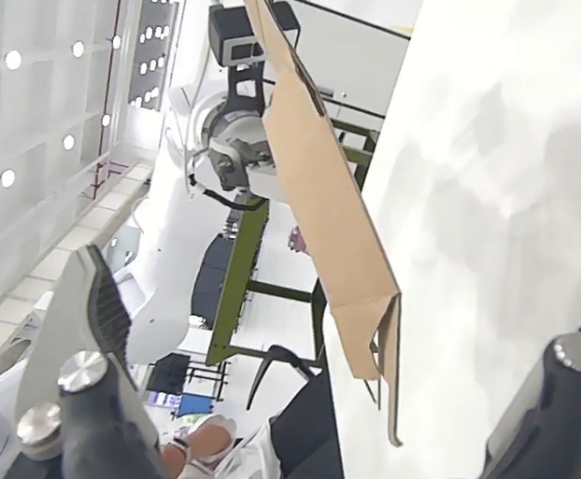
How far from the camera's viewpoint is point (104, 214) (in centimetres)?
676.5

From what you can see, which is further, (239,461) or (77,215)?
(77,215)

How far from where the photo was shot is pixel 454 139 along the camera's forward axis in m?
0.422

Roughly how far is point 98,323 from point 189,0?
694.2cm

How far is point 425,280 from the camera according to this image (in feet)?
1.435

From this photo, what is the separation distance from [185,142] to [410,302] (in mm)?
282

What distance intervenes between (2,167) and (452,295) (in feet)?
20.568

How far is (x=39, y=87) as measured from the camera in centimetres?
566.6

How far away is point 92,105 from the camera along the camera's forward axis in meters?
6.574

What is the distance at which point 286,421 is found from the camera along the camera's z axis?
1011 mm

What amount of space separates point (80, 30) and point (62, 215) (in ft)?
8.147

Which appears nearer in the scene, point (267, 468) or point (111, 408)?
point (111, 408)

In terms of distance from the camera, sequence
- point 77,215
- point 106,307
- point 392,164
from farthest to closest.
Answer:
point 77,215
point 392,164
point 106,307

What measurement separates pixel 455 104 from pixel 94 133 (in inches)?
284.16

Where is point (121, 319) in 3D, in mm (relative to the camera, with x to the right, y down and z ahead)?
(-38, 18, 108)

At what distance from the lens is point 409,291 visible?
1.550 feet

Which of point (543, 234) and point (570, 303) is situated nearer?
point (570, 303)

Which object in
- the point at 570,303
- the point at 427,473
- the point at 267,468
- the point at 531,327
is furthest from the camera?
the point at 267,468

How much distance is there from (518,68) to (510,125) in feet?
0.160

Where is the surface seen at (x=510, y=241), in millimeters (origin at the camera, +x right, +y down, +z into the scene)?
(160, 0, 306)

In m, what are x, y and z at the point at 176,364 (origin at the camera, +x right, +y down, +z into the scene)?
(-1.252, 1.368, 5.283)

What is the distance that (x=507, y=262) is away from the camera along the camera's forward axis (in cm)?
30.7

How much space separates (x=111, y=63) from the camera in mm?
6555
